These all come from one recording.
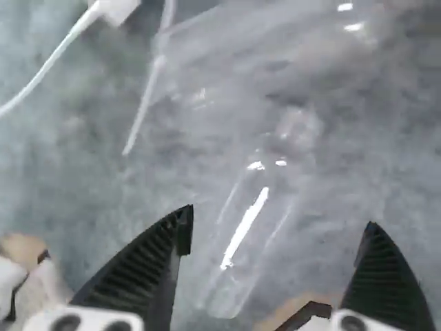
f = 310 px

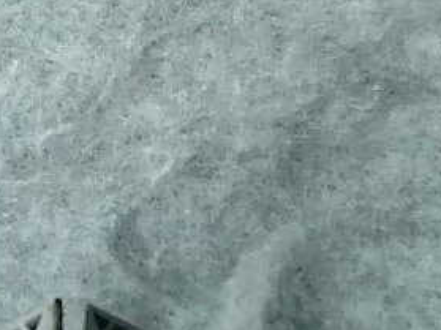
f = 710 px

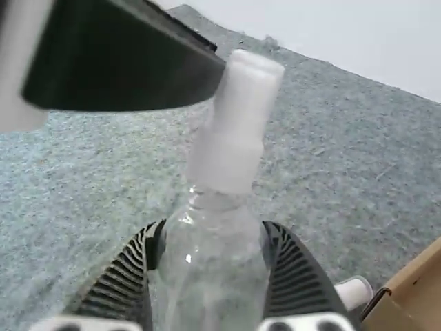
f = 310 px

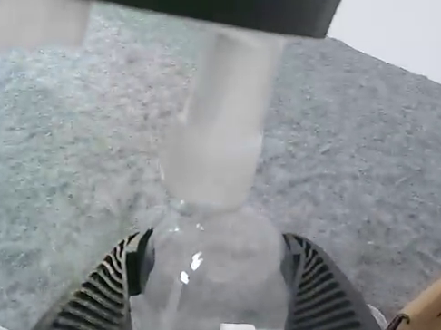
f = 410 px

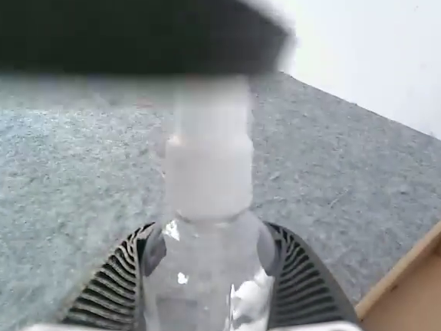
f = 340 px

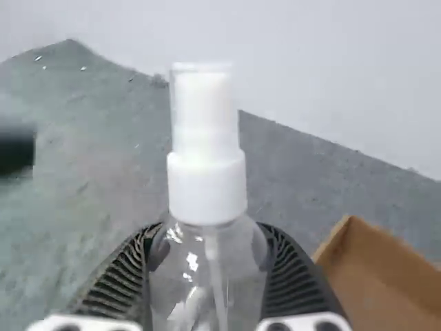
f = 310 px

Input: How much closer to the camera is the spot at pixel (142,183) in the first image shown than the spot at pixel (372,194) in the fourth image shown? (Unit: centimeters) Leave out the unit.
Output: 13.9
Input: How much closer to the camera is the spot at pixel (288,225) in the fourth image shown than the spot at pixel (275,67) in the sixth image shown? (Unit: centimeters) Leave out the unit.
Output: 17.8
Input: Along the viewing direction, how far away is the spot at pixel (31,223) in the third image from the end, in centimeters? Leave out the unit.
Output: 29.0
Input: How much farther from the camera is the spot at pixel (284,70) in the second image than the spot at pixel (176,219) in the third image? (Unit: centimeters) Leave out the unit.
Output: 6.1
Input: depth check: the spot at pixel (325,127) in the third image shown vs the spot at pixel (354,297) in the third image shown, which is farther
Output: spot at pixel (325,127) in the third image shown
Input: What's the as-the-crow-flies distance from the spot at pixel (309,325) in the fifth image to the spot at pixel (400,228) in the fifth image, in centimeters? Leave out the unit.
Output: 30.3
